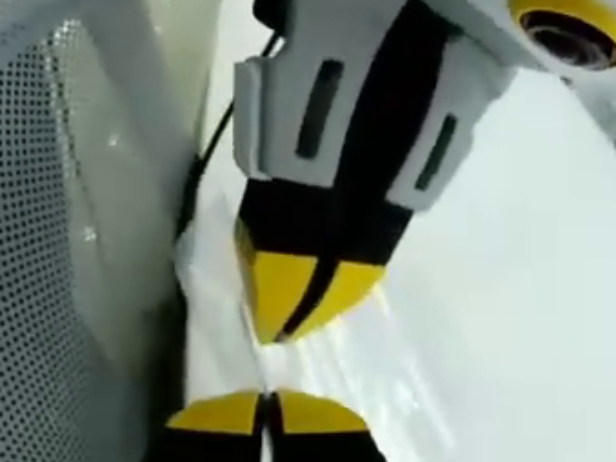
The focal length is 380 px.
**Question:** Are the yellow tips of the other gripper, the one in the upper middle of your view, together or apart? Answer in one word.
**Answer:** together

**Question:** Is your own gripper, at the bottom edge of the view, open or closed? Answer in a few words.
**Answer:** closed or nearly closed

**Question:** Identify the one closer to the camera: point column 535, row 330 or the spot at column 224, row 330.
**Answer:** The spot at column 224, row 330.

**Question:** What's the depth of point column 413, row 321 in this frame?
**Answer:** 26.5cm.

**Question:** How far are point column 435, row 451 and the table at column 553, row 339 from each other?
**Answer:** 19.4cm.

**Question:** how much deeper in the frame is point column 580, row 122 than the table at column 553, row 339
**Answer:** 54.7cm.

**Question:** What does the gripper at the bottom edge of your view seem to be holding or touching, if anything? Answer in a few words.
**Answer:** thin, whitish, plastic-looking material

